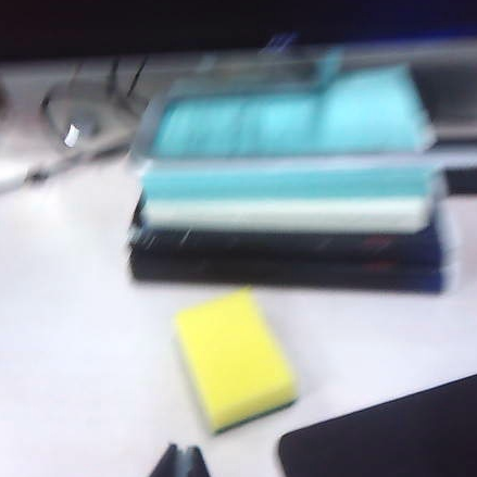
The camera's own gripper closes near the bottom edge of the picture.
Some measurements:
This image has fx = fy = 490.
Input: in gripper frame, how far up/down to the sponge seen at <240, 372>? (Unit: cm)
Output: down by 17.3
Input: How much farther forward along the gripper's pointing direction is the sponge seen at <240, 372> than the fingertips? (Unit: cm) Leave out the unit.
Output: 21.4
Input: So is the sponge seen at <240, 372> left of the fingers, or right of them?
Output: right
